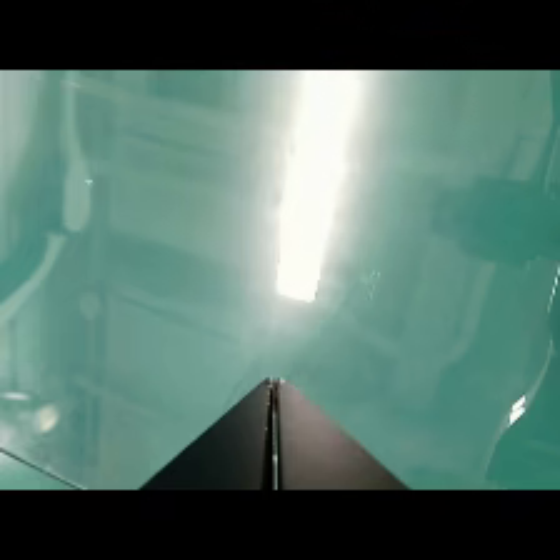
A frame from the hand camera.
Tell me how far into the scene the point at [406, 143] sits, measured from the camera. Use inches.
around 10.5in

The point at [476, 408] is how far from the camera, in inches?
around 11.7in

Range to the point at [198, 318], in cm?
around 35.3cm

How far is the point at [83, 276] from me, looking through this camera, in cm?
around 38.2cm

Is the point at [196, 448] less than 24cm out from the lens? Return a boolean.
true

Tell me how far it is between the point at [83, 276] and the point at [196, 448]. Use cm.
around 28.1cm

